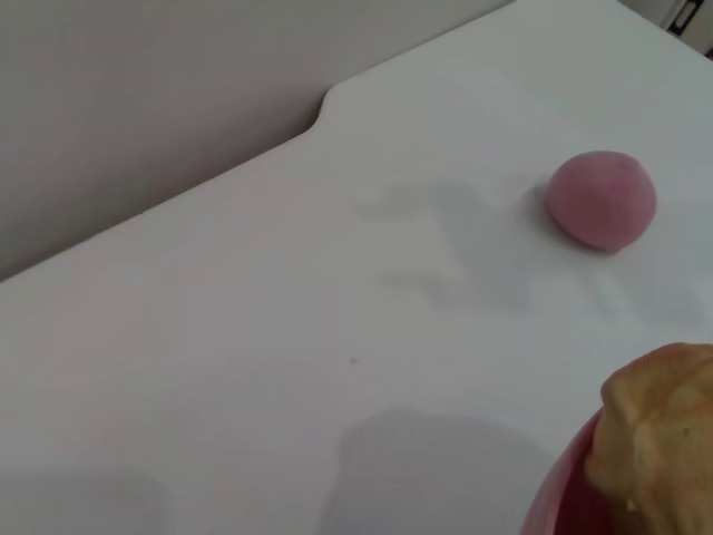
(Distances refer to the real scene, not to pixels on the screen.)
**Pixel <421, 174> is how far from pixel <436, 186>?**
About 1.3 cm.

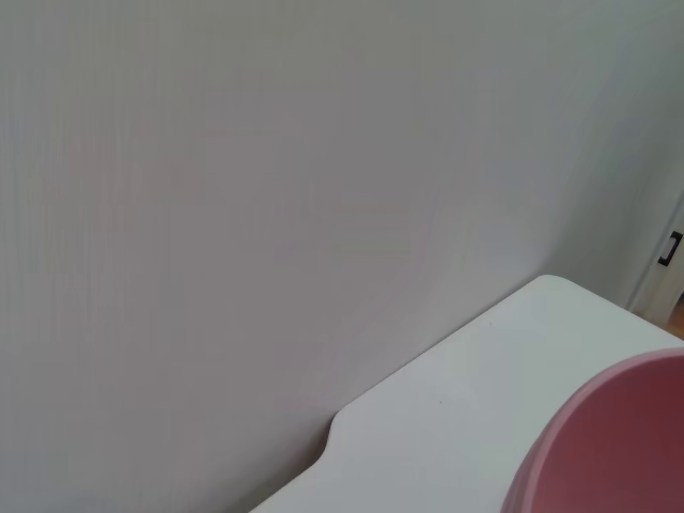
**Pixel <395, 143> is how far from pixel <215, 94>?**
About 15.3 cm.

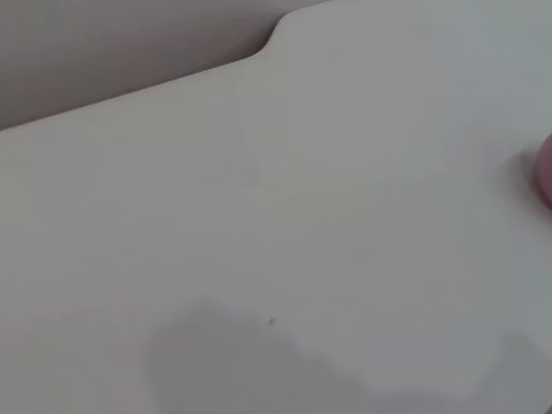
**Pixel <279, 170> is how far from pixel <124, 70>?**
About 9.8 cm.

